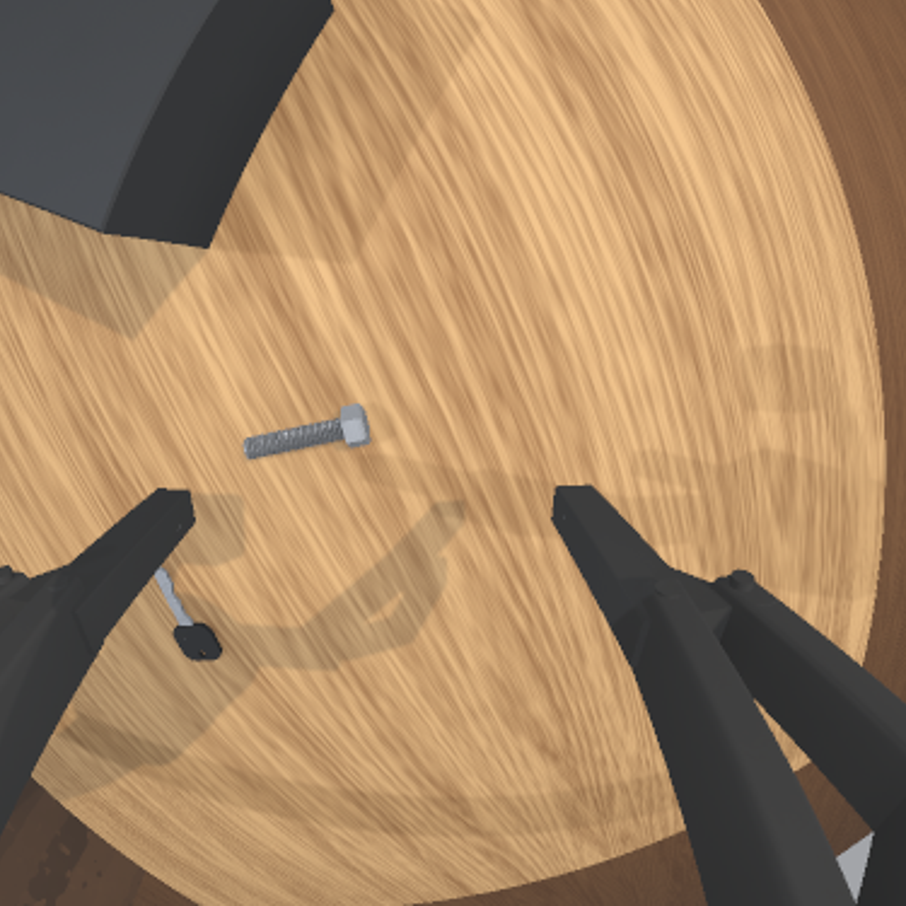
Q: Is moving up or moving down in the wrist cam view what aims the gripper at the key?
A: Down.
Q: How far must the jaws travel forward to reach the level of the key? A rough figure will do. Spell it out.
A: Fifty-four millimetres.
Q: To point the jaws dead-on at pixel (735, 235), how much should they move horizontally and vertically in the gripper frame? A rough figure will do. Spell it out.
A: Right by one hundred thirty-one millimetres, then up by seventy-nine millimetres.
